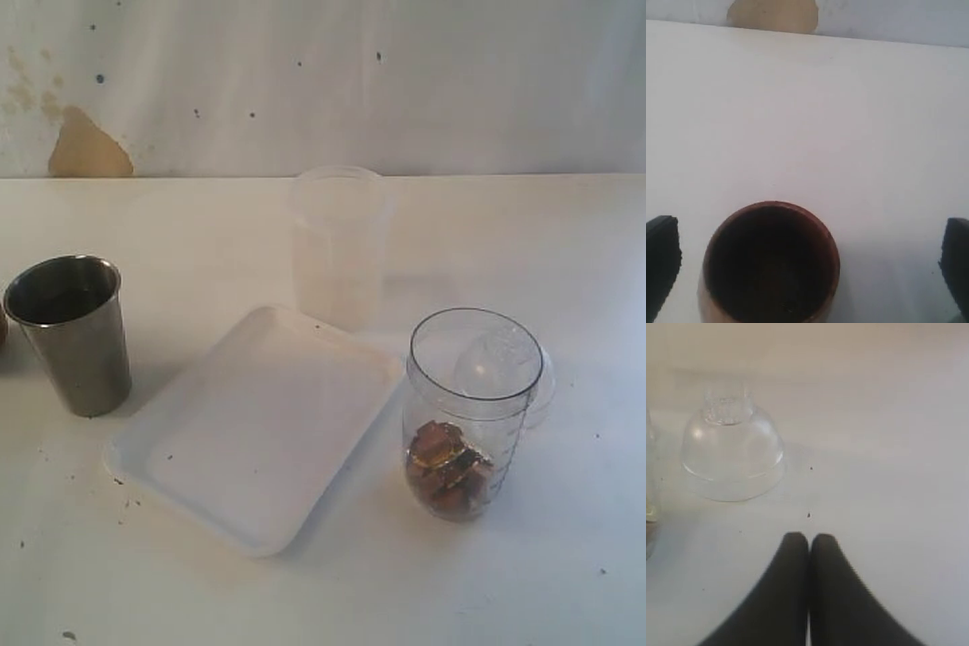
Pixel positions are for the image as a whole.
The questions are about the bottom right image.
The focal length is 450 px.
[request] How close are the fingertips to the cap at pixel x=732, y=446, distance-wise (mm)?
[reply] 237 mm.
